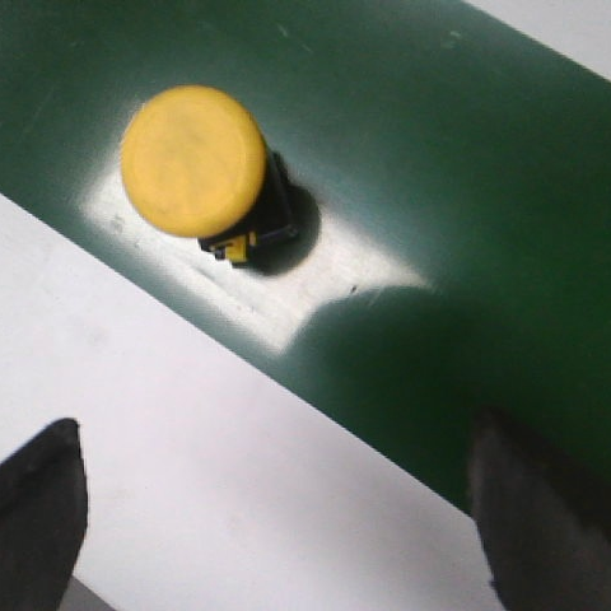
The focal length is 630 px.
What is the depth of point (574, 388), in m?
0.210
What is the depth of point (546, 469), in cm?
9.0
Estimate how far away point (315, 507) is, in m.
0.295
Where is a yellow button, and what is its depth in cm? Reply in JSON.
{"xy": [194, 149], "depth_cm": 16.2}
